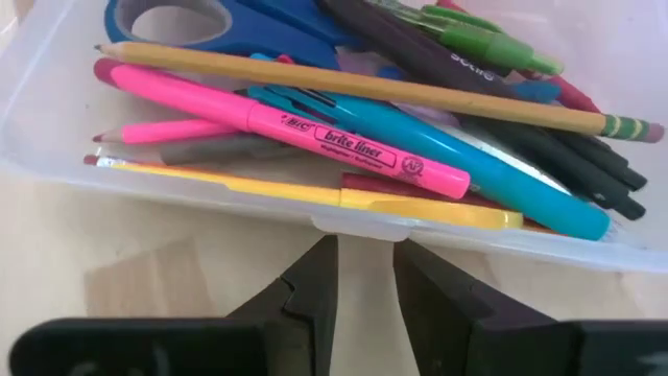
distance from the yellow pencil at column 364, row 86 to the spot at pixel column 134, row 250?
It's about 9.7 centimeters.

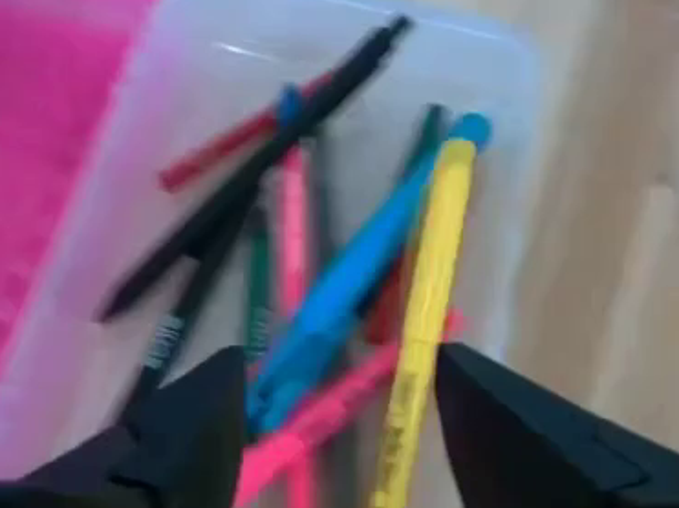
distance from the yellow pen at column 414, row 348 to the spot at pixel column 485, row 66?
It's about 10.4 centimeters.

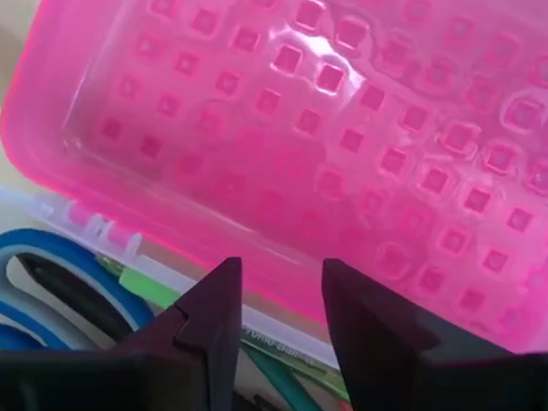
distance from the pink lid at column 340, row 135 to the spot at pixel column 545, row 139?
It's about 7.7 centimeters.

